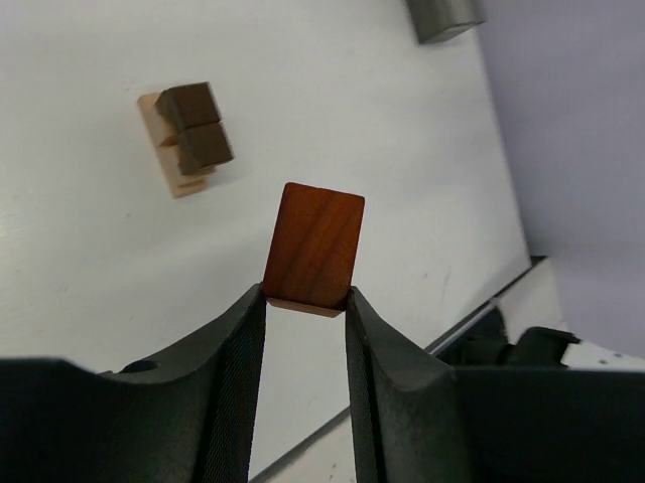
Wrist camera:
[request] Let me know how far beyond the surface at (32,177) the surface at (537,25) sits along the viewing direction. Round it. Tell me briefly.
[reply] It's 31 cm farther away.
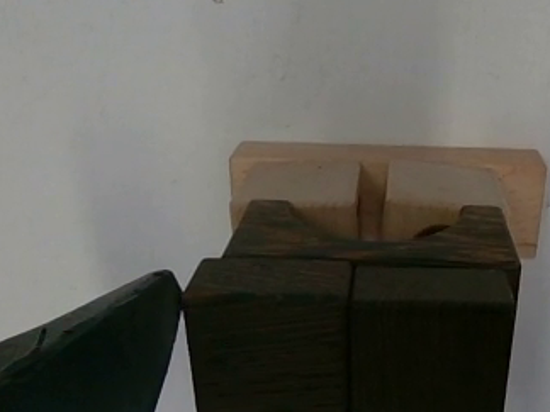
[request] Let me know how far beyond the surface at (89,350) the surface at (151,182) sits along the viewing direction. Round it. Tell me briefly.
[reply] It's 10 cm farther away.
